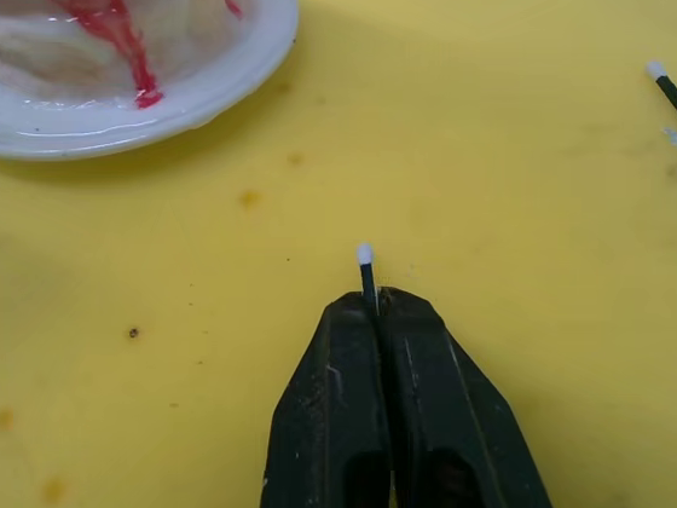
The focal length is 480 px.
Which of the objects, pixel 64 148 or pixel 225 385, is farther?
pixel 64 148

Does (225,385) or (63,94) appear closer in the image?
(225,385)

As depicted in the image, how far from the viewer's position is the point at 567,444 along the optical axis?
8.7 cm

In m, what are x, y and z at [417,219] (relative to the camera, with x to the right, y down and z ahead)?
(0.020, -0.008, 0.117)

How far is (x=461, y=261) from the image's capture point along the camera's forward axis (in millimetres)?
110

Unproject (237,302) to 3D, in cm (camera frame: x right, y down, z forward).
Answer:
(-2.2, 1.1, 10.5)

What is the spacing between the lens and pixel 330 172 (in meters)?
0.127

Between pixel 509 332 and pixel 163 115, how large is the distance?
0.101 meters

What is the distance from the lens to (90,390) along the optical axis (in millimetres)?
94

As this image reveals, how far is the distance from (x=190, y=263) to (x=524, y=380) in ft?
0.253

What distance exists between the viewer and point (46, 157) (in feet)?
0.391

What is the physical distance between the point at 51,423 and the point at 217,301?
0.040 m

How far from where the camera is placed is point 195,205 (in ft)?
0.400

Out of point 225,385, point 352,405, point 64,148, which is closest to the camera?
point 352,405

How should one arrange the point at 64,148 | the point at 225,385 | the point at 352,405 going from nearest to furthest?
the point at 352,405 → the point at 225,385 → the point at 64,148

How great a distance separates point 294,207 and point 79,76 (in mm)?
66

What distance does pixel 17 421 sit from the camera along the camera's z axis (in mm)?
91

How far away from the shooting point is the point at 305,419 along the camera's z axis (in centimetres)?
6.4

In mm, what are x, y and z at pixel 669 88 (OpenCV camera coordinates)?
(100, -50, 142)

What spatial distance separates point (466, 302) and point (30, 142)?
0.116 m

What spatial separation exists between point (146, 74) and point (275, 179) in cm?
4.4

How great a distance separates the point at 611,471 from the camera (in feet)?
0.276

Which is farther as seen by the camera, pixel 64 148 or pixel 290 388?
pixel 64 148
